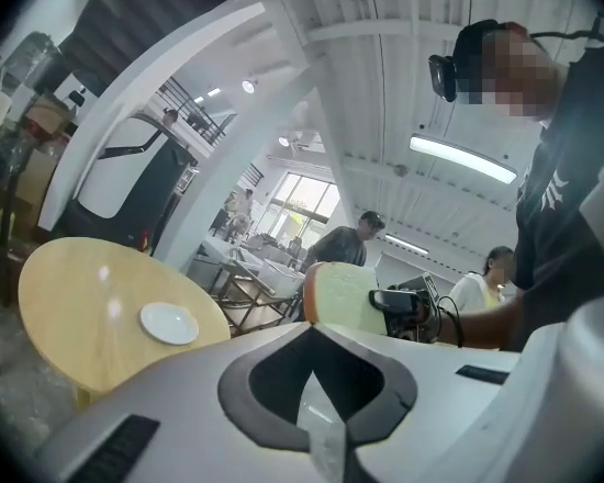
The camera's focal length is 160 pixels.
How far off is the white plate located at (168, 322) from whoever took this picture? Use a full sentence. The white plate located at (168, 322) lies at roughly 0.314 metres from the camera.
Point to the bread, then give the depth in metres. (342, 293), 0.198 metres
